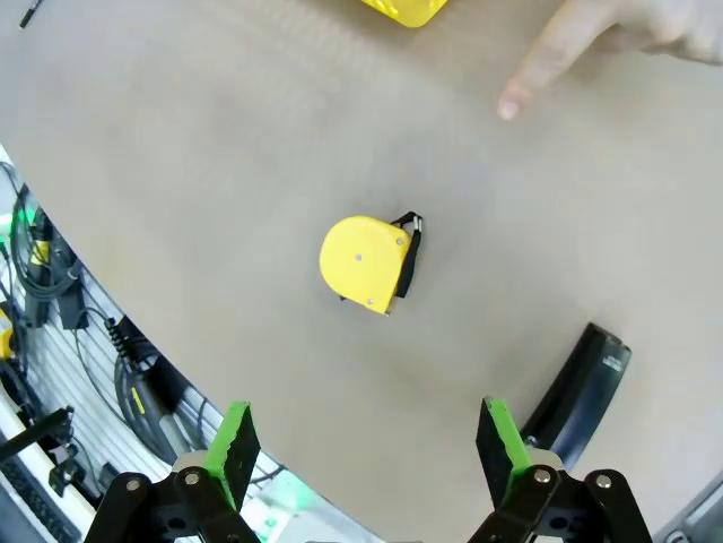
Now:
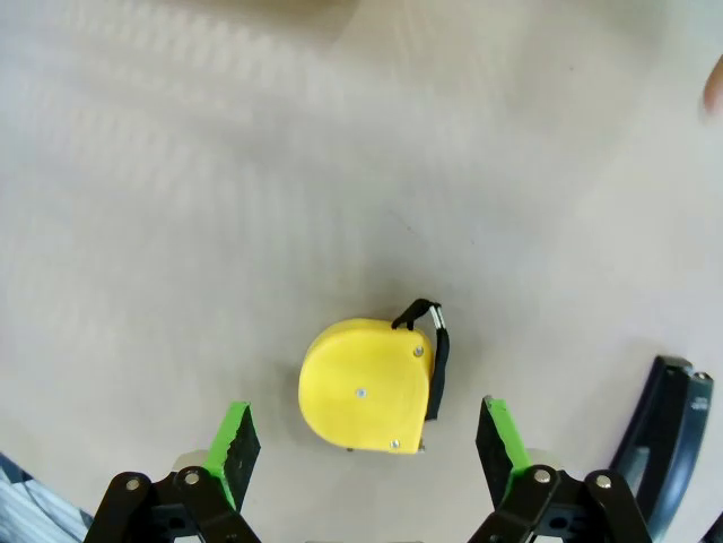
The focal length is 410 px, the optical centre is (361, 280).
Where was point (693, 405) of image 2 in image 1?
[605, 361]
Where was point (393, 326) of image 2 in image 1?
[390, 224]
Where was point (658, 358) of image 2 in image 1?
[589, 324]
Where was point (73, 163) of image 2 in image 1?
[223, 85]
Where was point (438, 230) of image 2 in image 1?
[434, 176]
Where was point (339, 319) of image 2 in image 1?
[360, 216]
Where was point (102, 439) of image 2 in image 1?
[177, 268]
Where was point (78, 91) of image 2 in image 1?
[236, 42]
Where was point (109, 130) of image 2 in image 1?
[251, 71]
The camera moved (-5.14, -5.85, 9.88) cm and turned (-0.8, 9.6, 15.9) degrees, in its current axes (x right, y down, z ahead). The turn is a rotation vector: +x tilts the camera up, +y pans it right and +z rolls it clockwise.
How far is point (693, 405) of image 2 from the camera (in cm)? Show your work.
Same point in image 1: (605, 361)
Lens distortion: too large to triangulate
Estimated depth ≈ 16.3 cm
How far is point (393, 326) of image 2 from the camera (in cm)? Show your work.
Same point in image 1: (390, 224)
Lens distortion: small
With the camera's turn undone = (390, 224) rotated by (0.8, -9.6, -15.9) degrees = (305, 222)
Shift in y = 222 - 326 = -104 px
Pixels from centre = 222 - 280 = -58 px
Depth = (focal length · move down - pixels from centre · move ahead) / shift = (410 · (-5.85) - (-58) · 9.88) / (-104) = (-2398.5 - (-573.04)) / (-104) = -1825.46 / (-104) = 17.6 cm
